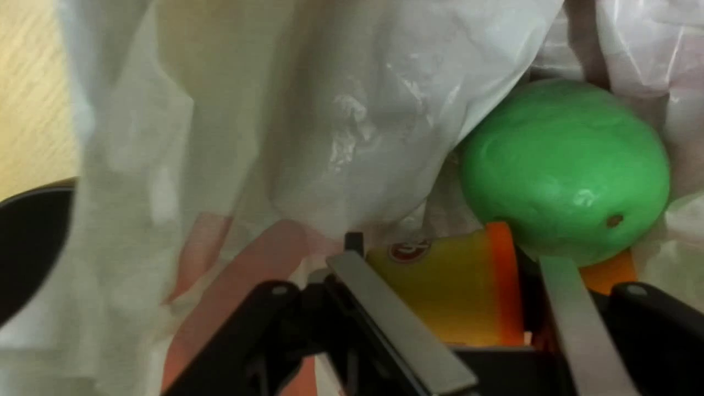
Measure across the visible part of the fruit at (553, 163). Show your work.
Physical size ≈ 7.5 cm
Endpoints: (491, 112), (640, 235)
Size in pixels = √((640 - 491)² + (235 - 112)²) = 193 px
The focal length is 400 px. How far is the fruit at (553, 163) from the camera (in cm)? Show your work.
Distance = focal length × physical size / size in pixels = 400 × 7.5 / 193 = 15.5 cm
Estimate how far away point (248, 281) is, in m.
0.161
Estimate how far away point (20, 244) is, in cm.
22.0
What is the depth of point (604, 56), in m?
0.184
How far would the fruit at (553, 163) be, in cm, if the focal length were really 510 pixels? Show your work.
Distance = focal length × physical size / size in pixels = 510 × 7.5 / 193 = 19.8 cm
